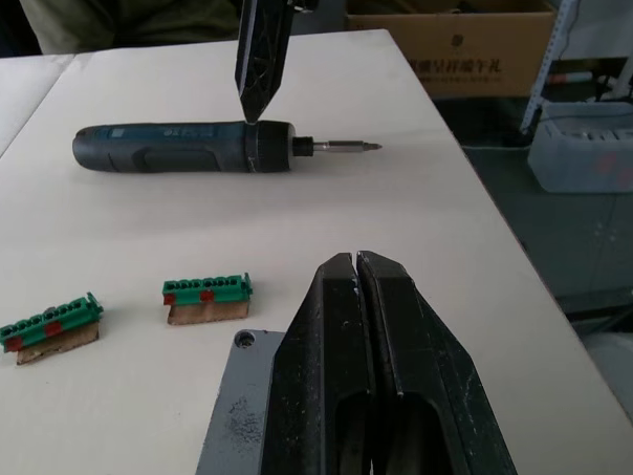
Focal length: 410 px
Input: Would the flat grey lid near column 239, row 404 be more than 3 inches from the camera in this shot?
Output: Yep
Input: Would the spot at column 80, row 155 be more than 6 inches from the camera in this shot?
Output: Yep
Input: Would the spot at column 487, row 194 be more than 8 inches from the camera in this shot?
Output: Yep
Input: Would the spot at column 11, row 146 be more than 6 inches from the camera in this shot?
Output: Yep
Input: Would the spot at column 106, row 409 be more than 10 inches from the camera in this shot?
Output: Nope
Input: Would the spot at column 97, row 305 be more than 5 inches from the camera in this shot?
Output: Yep
